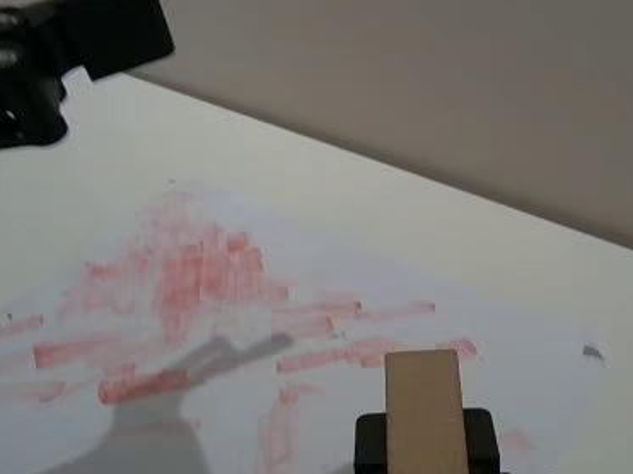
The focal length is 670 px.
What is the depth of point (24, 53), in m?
0.13
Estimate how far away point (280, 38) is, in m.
0.46
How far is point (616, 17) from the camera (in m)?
0.32
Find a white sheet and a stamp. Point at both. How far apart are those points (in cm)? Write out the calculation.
White sheet: pixel (202, 346), depth ≈ 34.3 cm
Stamp: pixel (425, 444), depth ≈ 15.2 cm
Difference in the image plane ≈ 10.8 cm
Depth difference = 34.3 − 15.2 = 19.1 cm
Distance = √(difference in the image plane² + depth difference²) = √(10.8² + 19.1²) = 21.9 cm
